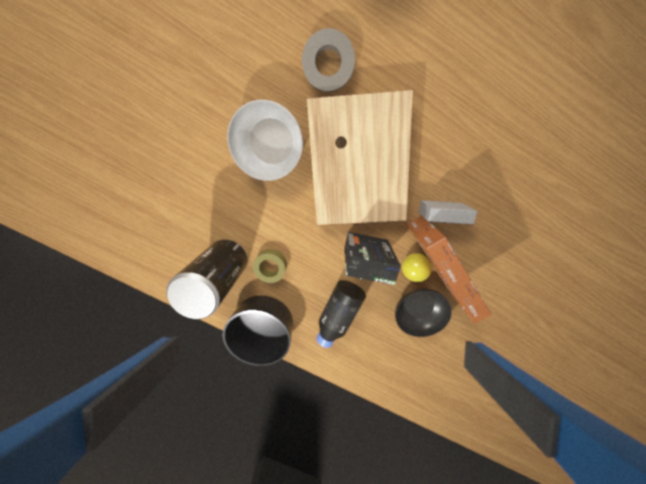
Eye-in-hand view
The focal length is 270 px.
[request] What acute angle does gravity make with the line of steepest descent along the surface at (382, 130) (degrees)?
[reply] 90
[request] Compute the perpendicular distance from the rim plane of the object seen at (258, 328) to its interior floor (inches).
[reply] 2
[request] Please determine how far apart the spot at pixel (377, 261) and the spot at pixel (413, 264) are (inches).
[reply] 4
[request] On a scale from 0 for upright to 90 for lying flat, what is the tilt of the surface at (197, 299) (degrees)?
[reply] 90
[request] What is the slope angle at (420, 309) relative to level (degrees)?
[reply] 0
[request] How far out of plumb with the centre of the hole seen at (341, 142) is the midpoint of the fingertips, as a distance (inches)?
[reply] 3
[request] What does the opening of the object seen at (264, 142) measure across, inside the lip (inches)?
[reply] 4
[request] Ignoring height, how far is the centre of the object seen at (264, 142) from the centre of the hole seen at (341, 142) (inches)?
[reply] 4
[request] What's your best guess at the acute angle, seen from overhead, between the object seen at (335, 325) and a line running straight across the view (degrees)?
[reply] 67
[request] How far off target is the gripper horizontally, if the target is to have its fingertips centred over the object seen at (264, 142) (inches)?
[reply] 4
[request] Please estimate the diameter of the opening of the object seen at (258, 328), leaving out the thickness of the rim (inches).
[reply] 4
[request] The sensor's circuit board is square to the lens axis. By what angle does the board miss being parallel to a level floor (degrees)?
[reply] 22
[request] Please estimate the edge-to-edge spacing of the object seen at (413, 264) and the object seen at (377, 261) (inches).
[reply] 1
